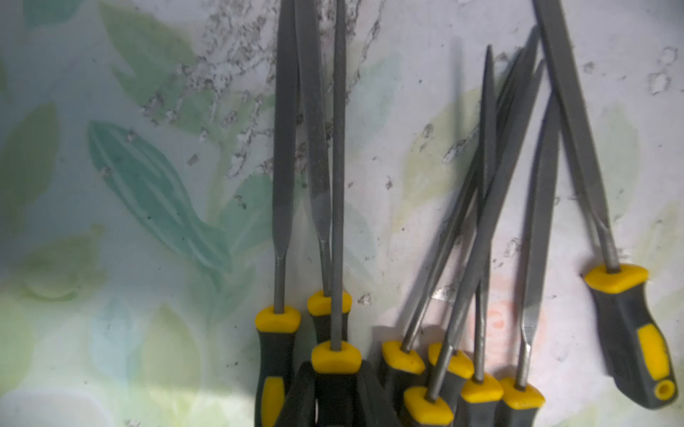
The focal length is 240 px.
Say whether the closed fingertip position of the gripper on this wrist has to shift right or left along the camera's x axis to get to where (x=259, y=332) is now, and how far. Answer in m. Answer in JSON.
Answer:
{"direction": "left", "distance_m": 0.028}

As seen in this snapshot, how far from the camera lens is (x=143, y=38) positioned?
7.5 centimetres

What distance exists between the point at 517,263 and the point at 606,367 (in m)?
0.070

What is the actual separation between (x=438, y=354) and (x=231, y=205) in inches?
3.81

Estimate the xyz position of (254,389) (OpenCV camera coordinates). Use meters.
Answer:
(-0.035, 0.066, 0.102)

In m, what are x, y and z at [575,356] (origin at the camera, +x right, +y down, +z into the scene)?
(0.109, 0.056, 0.108)

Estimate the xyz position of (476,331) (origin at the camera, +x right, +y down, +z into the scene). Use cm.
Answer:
(5.7, 4.1, 9.7)

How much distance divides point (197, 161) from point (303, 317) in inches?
2.66

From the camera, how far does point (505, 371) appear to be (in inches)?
4.25

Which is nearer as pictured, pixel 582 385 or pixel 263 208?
pixel 263 208

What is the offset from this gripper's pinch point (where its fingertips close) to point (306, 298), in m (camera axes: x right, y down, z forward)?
(-0.012, -0.023, 0.000)

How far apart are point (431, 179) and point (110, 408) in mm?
158

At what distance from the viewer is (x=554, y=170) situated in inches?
3.51

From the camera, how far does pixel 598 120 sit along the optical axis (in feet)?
0.291

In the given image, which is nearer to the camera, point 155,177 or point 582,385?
point 155,177

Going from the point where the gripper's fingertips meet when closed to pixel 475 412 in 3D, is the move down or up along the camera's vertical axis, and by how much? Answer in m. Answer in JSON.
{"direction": "down", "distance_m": 0.022}

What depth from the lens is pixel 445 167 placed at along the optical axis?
0.291 ft

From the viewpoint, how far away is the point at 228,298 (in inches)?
3.69

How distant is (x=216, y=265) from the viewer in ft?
0.299

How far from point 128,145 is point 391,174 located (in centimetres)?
9.1

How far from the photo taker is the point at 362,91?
0.269ft

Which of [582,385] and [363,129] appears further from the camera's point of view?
[582,385]

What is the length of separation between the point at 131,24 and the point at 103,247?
0.071 meters

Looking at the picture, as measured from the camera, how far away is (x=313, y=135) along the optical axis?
0.081 m

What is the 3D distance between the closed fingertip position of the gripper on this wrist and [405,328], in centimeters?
3.1
